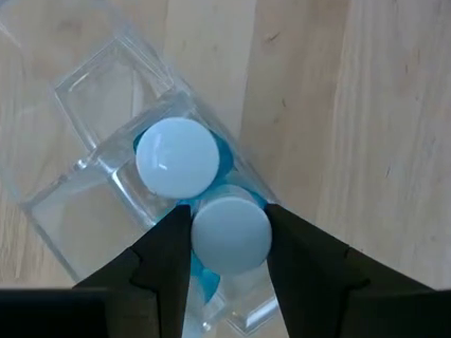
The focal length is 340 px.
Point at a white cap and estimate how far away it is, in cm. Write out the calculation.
Pixel: (177, 151)
Edges: (136, 157), (218, 157)
Apparent size = 218 - 136 = 82 px
Actual size: about 2.3 cm
Distance from the camera = focal length * actual size / apparent size = 340 * 2.3 / 82 = 9.5 cm
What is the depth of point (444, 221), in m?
0.184
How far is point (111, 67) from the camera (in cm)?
17.6
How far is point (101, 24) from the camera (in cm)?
17.4
